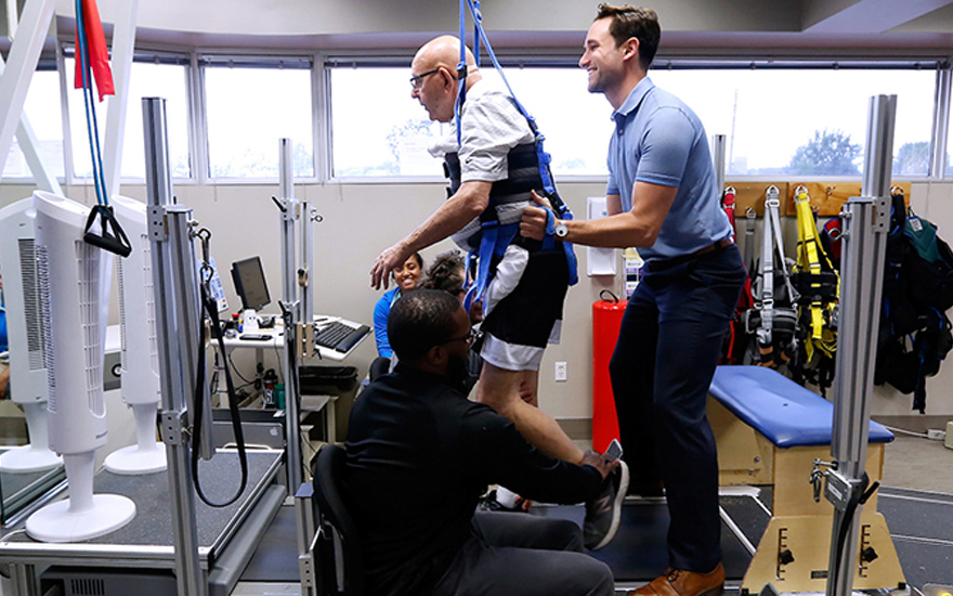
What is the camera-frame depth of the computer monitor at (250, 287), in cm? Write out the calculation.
Edge pixels: (244, 259), (257, 311)
True size across the line of sight: about 31.6 cm
Apparent size = sqrt((257 - 244)^2 + (311 - 259)^2) = 54 px
Focal length: about 670 px
Distance from the camera = focal length * true size / apparent size = 670 * 31.6 / 54 = 392.1 cm
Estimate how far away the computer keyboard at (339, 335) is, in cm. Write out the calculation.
Edge pixels: (316, 330), (363, 336)
True size across the line of sight: about 26.2 cm
Apparent size = sqrt((363 - 316)^2 + (336 - 330)^2) = 47 px
Distance from the camera = focal length * true size / apparent size = 670 * 26.2 / 47 = 373.5 cm
